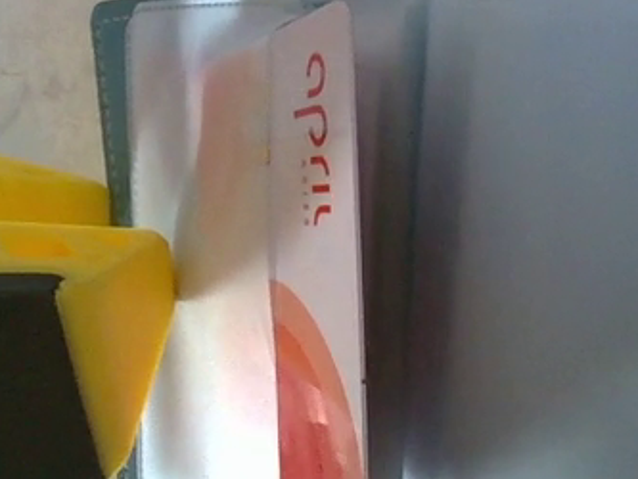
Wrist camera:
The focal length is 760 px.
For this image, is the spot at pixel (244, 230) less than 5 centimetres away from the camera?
No
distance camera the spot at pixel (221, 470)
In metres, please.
0.139
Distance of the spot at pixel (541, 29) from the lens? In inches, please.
3.9
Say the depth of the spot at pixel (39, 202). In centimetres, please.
14.6
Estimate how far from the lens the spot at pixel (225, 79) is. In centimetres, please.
12.7
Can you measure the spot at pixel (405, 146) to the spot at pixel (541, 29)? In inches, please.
1.0
